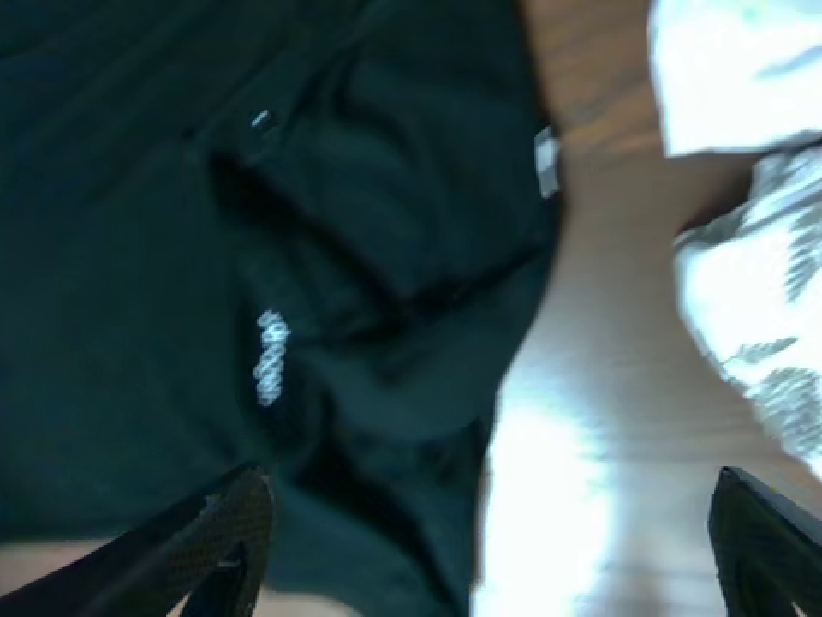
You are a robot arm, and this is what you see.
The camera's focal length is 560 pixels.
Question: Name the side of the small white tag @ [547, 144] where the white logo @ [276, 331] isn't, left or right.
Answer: right

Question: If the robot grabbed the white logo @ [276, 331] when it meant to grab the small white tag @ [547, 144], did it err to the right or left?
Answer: left

